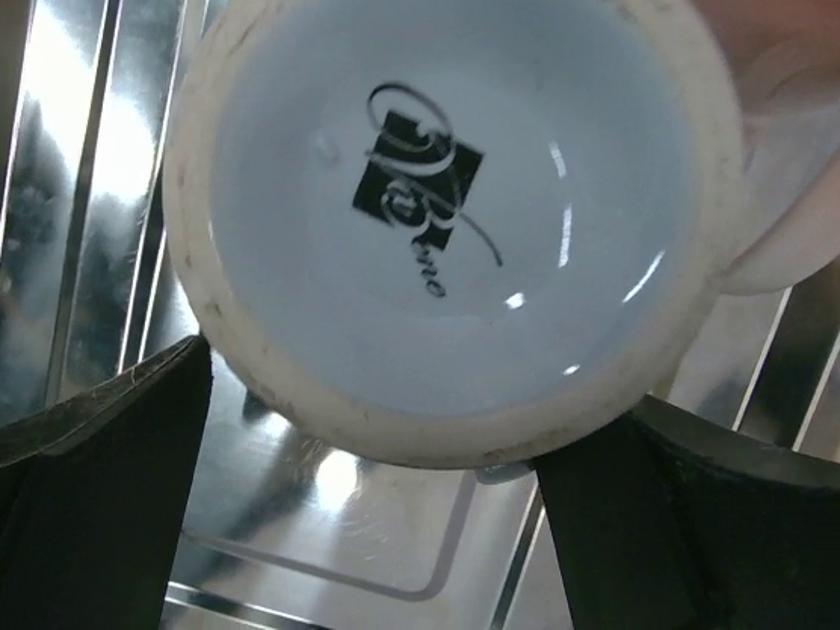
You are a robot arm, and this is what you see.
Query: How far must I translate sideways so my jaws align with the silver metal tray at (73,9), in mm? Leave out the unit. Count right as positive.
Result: -79
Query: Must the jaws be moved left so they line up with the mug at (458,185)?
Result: No
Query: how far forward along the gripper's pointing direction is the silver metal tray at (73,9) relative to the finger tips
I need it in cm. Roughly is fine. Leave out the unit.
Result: 8
